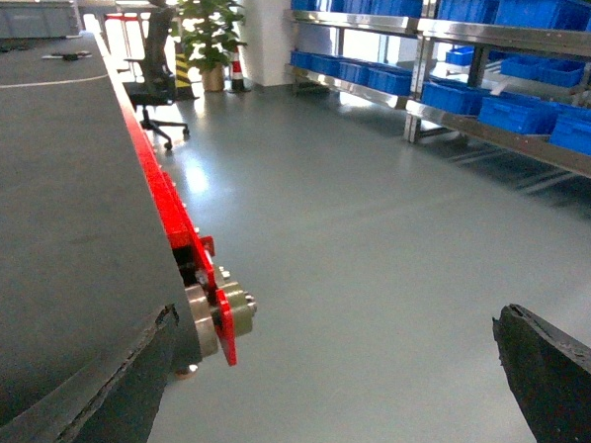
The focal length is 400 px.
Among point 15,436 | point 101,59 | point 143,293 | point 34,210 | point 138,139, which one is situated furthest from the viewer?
point 101,59

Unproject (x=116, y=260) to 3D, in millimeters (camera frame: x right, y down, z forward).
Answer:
(-223, 49, 494)

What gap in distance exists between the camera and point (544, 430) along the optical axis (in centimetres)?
8.5

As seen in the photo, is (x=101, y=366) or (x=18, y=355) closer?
(x=101, y=366)

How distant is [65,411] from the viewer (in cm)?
6.4

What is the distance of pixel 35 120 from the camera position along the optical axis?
1.017 metres

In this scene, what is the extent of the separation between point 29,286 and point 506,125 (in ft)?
8.490

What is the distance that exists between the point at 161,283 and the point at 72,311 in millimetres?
94

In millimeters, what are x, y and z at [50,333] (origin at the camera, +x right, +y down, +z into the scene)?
(-244, 112, 394)

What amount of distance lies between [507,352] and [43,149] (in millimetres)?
964

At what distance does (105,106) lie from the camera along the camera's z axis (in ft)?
3.714

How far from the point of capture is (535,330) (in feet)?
0.273

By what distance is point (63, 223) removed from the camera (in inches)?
22.55

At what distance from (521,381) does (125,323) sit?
394mm

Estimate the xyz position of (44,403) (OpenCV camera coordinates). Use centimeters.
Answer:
(-4.2, 3.0, 6.6)

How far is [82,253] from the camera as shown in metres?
0.507

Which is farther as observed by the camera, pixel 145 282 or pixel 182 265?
pixel 182 265

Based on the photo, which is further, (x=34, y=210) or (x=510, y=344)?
(x=34, y=210)

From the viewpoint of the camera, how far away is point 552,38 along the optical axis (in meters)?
2.059

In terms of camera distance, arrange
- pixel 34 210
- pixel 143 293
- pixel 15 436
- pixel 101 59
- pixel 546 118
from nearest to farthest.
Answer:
1. pixel 15 436
2. pixel 143 293
3. pixel 34 210
4. pixel 101 59
5. pixel 546 118

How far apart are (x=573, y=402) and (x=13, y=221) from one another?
0.684m

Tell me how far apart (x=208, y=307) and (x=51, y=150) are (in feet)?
2.029

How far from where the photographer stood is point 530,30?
7.033 feet
